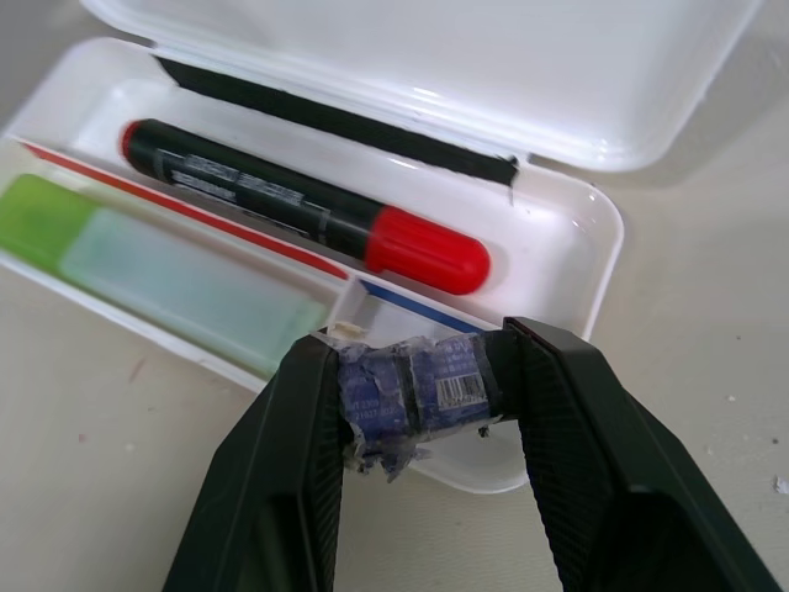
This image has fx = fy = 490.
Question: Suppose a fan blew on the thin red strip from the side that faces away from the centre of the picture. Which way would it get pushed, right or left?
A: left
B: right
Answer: B: right

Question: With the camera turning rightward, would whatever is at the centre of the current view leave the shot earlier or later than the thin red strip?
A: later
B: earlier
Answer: A: later

